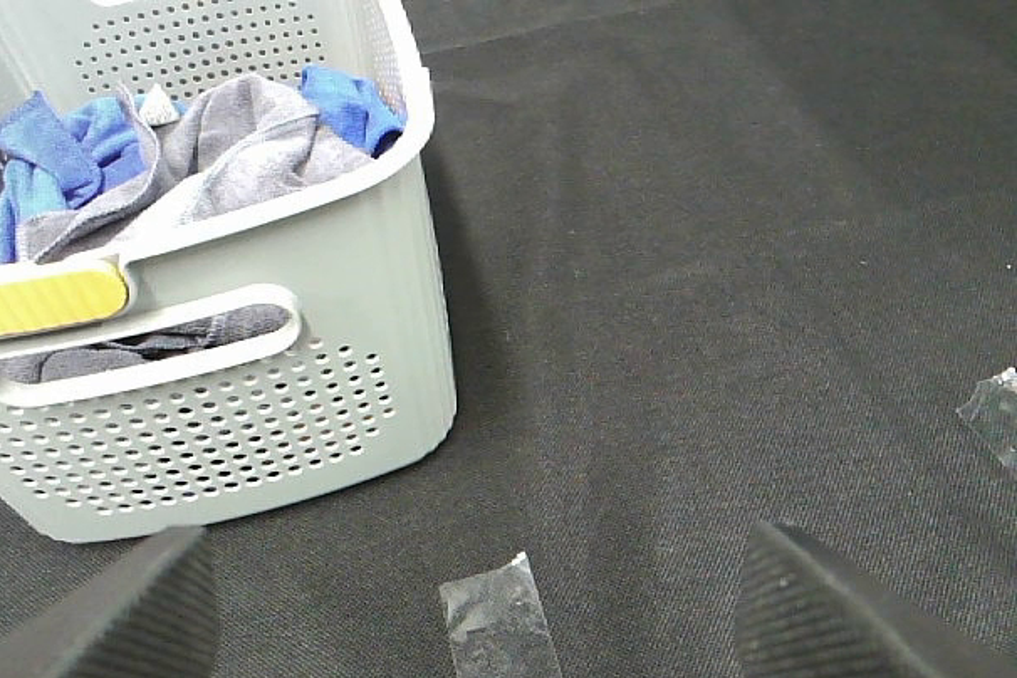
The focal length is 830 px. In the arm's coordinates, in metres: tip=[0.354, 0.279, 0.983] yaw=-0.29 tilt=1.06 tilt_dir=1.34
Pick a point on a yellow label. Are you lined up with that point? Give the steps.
Yellow label: pixel (27, 302)
Where the gripper would land if it went straight down: below the picture
Error right in the picture: about -0.157 m
Error up in the picture: about 0.143 m
Picture right, in the arm's axes = (cos(yaw), sin(yaw)) = (cos(-0.29), sin(-0.29)) = (0.958, -0.286)
Picture up, in the arm's axes = (-sin(yaw), cos(yaw)) = (0.286, 0.958)
Move = error right * picture right + error up * picture up = -0.157 * (0.958, -0.286) + 0.143 * (0.286, 0.958) = (-0.110, 0.182) m
Target = tip + move = (0.354, 0.279) + (-0.110, 0.182) = (0.244, 0.461) m
Distance to move = sqrt((-0.110)^2 + 0.182^2) = 0.213 m
Lined up (within 0.02 m)? 0.213 >= 0.02, so no
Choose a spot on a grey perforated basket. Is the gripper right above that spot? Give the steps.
Grey perforated basket: pixel (281, 405)
Where the gripper would land if it went straight down: below the picture
Error right in the picture: about -0.100 m
Error up in the picture: about 0.167 m
Picture right, in the arm's axes = (cos(yaw), sin(yaw)) = (cos(-0.29), sin(-0.29)) = (0.958, -0.286)
Picture up, in the arm's axes = (-sin(yaw), cos(yaw)) = (0.286, 0.958)
Move = error right * picture right + error up * picture up = -0.100 * (0.958, -0.286) + 0.167 * (0.286, 0.958) = (-0.048, 0.189) m
Target = tip + move = (0.354, 0.279) + (-0.048, 0.189) = (0.306, 0.468) m
Distance to move = sqrt((-0.048)^2 + 0.189^2) = 0.195 m
Lined up (within 0.02 m)? 0.195 >= 0.02, so no
